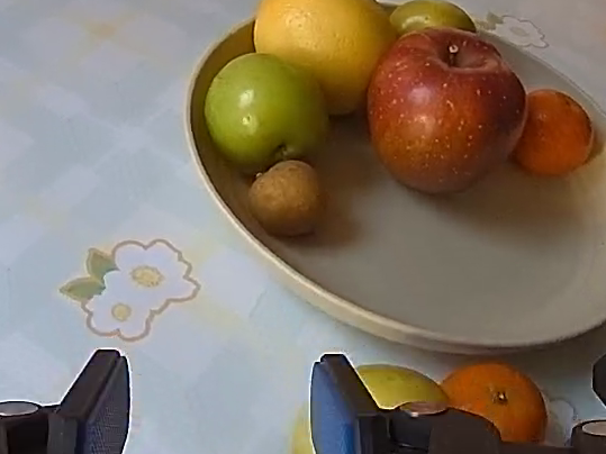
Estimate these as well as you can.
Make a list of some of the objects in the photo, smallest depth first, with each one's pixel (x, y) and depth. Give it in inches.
- orange tangerine: [498, 392]; 9.2 in
- red apple: [445, 108]; 11.2 in
- green apple: [262, 111]; 11.7 in
- orange tangerine: [557, 137]; 13.1 in

